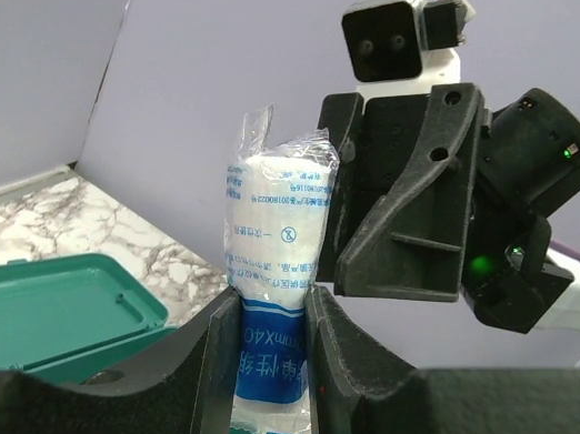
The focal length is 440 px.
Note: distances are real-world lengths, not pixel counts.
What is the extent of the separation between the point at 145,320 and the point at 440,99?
412 mm

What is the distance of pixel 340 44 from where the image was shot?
2.217 ft

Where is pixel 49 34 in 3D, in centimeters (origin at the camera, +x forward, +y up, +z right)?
(62.9, 25.7, -34.1)

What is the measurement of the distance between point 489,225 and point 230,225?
0.744 ft

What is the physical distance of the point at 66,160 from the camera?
2.773 feet

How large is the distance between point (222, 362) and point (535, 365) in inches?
33.13

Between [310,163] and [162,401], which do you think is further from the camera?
[310,163]

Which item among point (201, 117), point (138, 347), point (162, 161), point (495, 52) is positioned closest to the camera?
point (138, 347)

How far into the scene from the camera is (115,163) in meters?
0.859

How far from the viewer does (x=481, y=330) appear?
0.768 meters

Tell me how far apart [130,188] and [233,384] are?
810 mm

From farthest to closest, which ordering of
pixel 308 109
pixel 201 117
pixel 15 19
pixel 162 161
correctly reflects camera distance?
pixel 162 161
pixel 201 117
pixel 308 109
pixel 15 19

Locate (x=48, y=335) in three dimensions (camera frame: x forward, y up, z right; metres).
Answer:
(0.437, -0.121, -0.247)

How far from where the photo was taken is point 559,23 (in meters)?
0.578

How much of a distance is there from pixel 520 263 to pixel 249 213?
242 millimetres

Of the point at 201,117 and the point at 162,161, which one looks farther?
the point at 162,161

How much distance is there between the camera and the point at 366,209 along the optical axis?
227mm

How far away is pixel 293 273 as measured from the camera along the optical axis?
5.13 inches

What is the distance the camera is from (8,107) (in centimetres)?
63.6

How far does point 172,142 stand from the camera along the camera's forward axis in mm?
808

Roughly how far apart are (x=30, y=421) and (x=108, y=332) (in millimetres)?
487

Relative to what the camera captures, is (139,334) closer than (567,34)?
Yes

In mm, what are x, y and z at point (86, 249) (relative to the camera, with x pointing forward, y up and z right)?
(683, -51, -321)
